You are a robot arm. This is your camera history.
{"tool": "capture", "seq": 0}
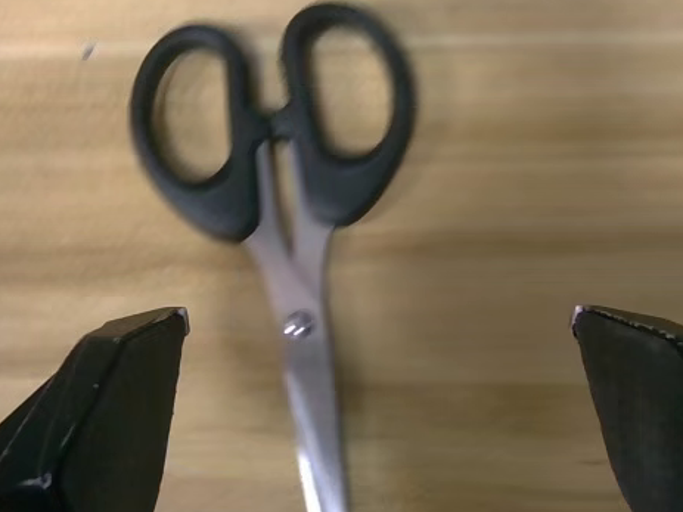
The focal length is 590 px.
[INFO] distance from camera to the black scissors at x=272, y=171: 13.5 centimetres
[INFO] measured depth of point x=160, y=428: 8.7 centimetres
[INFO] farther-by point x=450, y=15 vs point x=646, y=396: 5.8 centimetres
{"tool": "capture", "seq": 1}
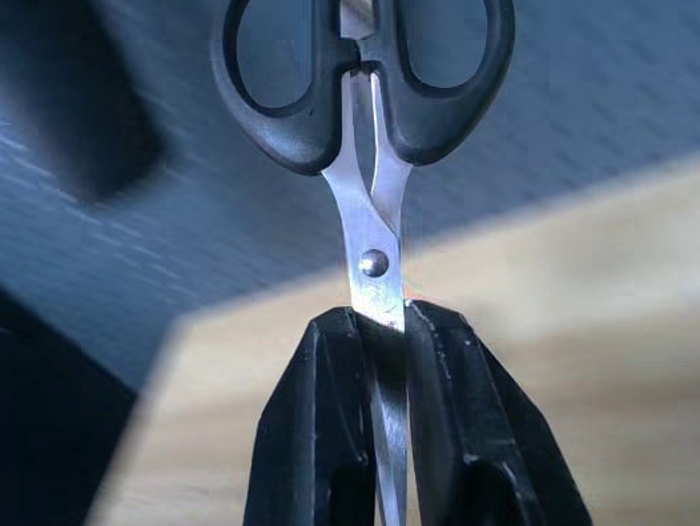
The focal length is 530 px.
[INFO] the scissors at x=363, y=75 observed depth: 10.2 centimetres
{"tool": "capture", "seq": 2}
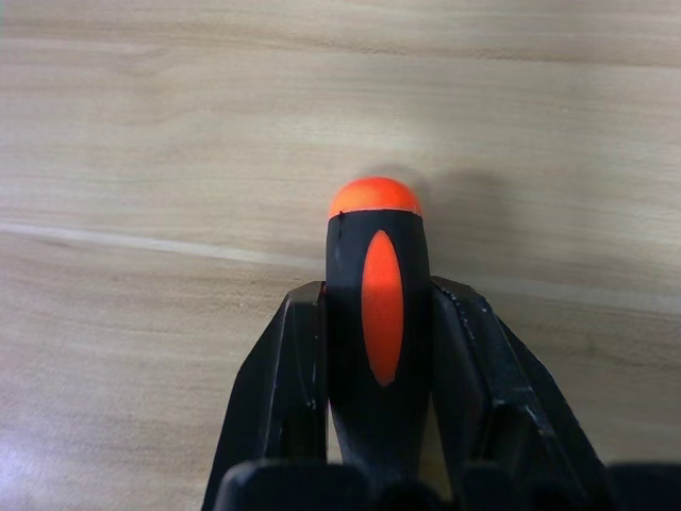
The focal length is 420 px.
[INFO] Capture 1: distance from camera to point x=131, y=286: 47.8 centimetres
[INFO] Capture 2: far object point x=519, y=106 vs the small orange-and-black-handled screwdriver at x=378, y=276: point x=519, y=106
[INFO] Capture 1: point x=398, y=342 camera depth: 9.7 centimetres
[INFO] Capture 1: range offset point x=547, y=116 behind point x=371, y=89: 20.4 centimetres
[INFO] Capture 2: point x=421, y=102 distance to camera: 13.0 centimetres
